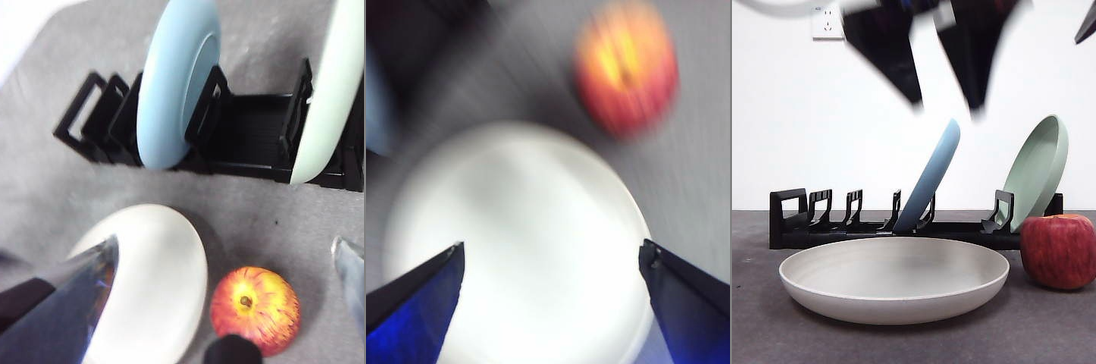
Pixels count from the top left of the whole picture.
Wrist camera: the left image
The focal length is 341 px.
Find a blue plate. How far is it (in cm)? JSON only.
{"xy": [177, 79], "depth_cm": 29.3}
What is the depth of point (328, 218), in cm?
34.2
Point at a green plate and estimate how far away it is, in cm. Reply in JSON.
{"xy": [334, 91], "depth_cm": 22.1}
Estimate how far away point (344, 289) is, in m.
0.117
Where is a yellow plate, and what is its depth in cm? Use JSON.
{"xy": [157, 274], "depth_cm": 38.4}
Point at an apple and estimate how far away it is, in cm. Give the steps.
Pixel: (255, 309)
Edges: (215, 290), (299, 327)
Size in the image = √((299 − 215)² + (327 − 290)²) = 92 px
True size ≈ 7.3 cm
Distance from the camera = focal length × true size ÷ size in the image = 341 × 7.3 ÷ 92 = 27.1 cm
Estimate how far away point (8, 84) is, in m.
0.798
